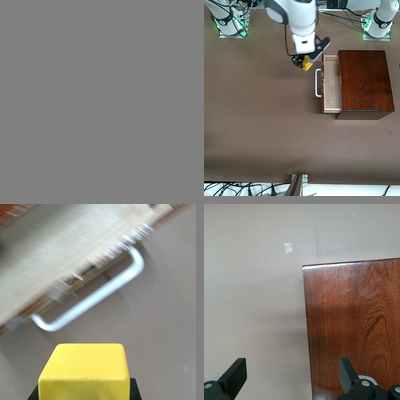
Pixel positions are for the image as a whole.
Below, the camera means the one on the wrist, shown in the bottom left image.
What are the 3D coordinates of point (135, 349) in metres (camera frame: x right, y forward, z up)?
(0.077, 0.457, -0.099)

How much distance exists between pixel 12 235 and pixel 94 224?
121 millimetres

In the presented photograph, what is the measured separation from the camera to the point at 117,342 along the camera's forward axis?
457 millimetres

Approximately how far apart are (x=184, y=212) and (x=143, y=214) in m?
0.177

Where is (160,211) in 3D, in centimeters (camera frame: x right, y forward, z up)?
(8.2, 29.4, 12.0)

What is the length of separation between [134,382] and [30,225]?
277mm

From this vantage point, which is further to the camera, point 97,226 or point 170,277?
point 170,277

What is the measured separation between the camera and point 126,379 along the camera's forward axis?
118 mm

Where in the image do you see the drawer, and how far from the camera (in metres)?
[52, 264], 0.329 metres

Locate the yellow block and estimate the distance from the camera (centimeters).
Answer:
[83, 391], 11.7 centimeters

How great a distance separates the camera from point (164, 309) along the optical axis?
45.6 cm

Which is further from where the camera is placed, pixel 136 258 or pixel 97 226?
pixel 136 258

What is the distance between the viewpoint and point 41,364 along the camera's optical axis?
1.497 feet

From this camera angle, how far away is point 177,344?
458 mm

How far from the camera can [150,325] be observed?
457 mm

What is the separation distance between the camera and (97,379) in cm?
11.6

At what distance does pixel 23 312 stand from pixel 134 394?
0.202m

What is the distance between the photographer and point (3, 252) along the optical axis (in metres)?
0.332

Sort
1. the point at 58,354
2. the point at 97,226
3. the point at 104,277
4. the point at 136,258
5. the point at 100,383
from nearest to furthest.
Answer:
the point at 100,383 → the point at 58,354 → the point at 97,226 → the point at 136,258 → the point at 104,277
